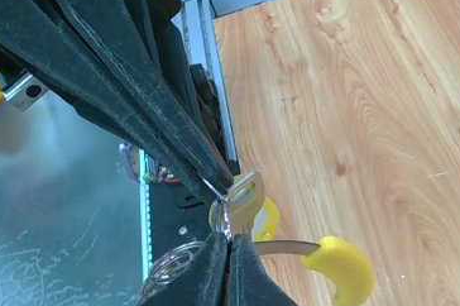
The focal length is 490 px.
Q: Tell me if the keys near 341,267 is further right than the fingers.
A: yes
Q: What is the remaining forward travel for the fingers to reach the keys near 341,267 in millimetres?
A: 9 millimeters
